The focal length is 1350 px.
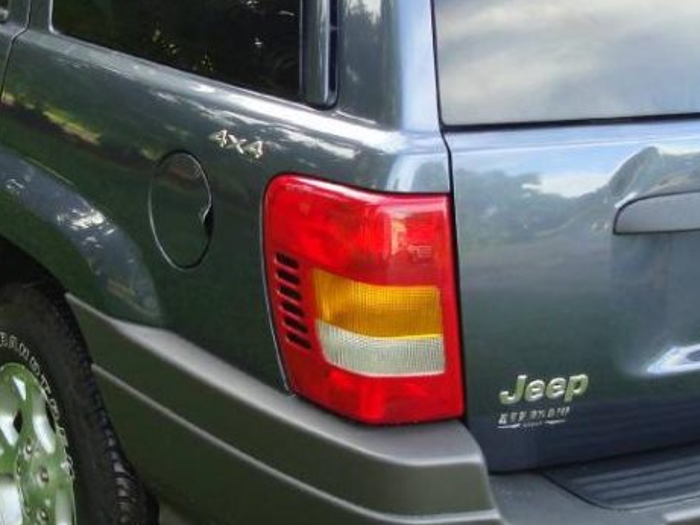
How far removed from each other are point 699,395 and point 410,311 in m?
0.60

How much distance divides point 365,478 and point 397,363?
184mm

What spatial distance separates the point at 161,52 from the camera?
8.27ft

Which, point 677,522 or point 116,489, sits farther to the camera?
point 116,489

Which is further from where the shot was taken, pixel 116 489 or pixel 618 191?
pixel 116 489

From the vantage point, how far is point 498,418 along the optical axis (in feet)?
7.24

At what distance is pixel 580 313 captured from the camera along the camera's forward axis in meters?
2.21

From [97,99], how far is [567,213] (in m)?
0.95

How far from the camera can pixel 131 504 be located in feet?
8.59

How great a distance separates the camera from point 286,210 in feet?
7.09

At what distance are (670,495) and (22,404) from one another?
1.43m

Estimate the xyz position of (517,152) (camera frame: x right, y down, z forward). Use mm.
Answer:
(262, -173, 2140)

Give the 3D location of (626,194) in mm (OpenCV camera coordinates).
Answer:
(445, -110, 2212)

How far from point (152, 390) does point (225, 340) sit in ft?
0.70

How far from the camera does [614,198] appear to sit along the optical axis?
220 cm

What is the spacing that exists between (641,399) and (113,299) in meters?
0.96

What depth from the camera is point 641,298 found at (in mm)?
2266

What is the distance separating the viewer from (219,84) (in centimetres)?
237

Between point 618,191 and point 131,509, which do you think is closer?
point 618,191

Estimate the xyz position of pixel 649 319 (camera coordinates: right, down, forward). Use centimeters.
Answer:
(50, 9, 229)

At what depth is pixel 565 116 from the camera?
2.21 m
